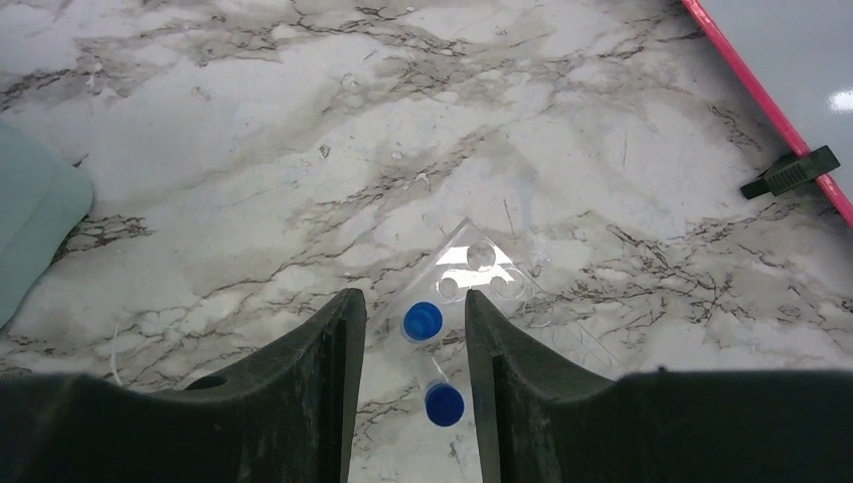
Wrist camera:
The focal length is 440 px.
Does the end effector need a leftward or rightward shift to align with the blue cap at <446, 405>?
right
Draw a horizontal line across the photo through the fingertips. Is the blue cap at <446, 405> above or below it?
below
